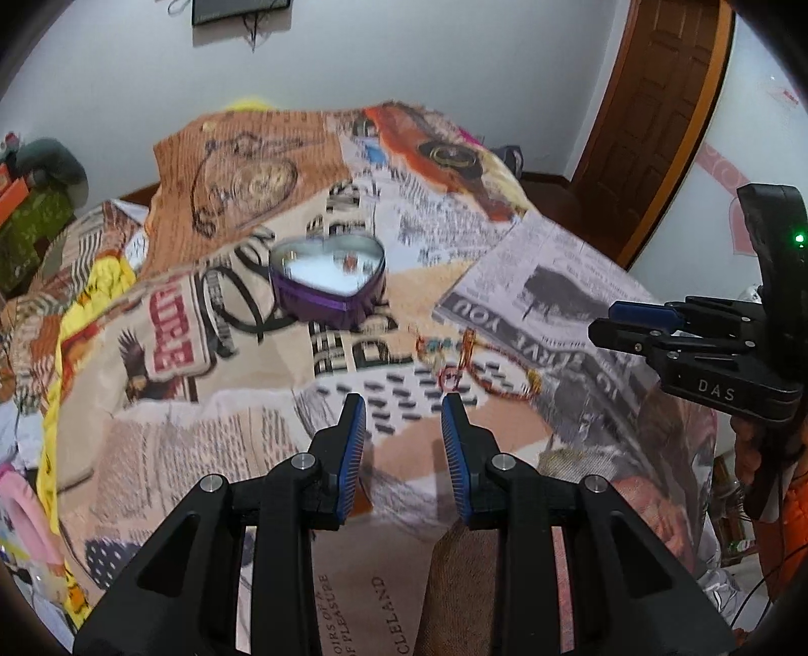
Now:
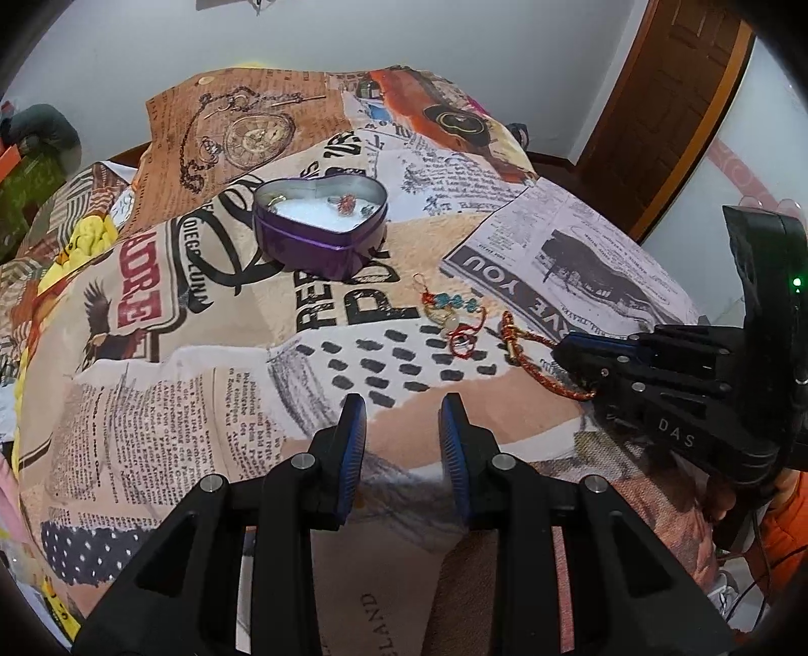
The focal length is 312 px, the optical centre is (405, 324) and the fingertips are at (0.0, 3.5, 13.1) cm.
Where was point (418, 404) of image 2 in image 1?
[414, 431]
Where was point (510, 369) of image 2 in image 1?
[489, 400]
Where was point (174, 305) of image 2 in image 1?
[205, 352]
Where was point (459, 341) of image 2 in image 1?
[446, 379]
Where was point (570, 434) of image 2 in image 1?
[537, 454]
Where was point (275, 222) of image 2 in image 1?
[290, 281]
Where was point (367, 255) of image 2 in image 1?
[369, 305]
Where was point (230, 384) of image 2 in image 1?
[264, 420]
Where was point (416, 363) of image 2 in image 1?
[411, 400]
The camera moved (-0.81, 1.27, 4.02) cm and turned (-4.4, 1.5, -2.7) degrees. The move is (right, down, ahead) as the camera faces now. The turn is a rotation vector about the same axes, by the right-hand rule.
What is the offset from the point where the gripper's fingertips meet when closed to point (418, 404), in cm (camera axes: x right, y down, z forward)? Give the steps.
Match in image 1: (414, 431)
Lens distortion: small
With the camera's turn undone = (414, 431) rotated by (4.4, -1.5, 2.7) degrees = (401, 405)
Disparity in x = 401 − 418 = -17 px
Pixels from centre = 401 − 405 = -4 px
Depth = (focal length × move right − pixels from centre × move ahead) / disparity = (312 × (-0.81) − (-4) × 4.02) / (-17) = (-252.72 − (-16.08)) / (-17) = -236.64 / (-17) = 13.9 cm
Right of the camera = (x − centre x) × depth / focal length = (418 − 405) × 13.9 / 312 = 0.6 cm
Down from the camera = (y − centre y) × depth / focal length = (404 − 324) × 13.9 / 312 = 3.6 cm
Offset = (right, down, depth) − fingertips = (0.6, 3.6, 13.9) − (0.0, 3.5, 13.1) = (0.6, 0.1, 0.8) cm
Would closing now pinch that exact spot? maybe
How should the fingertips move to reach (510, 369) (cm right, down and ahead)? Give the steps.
Match in image 1: (489, 400)
Lens distortion: small
With the camera's turn undone = (489, 400) rotated by (4.4, -1.5, 2.7) degrees = (476, 378)
Disparity in x = 476 − 510 = -34 px
Pixels from centre = 476 − 405 = 71 px
Depth = (focal length × move right − pixels from centre × move ahead) / disparity = (312 × (-0.81) − 71 × 4.02) / (-34) = (-252.72 − 285.42) / (-34) = -538.14 / (-34) = 15.8 cm
Right of the camera ≈ 5.6 cm
Down from the camera ≈ 2.4 cm
Offset = (right, down, depth) − fingertips = (5.6, 2.4, 15.8) − (0.0, 3.5, 13.1) = (5.6, -1.1, 2.7) cm
Would closing now pinch that exact spot? no
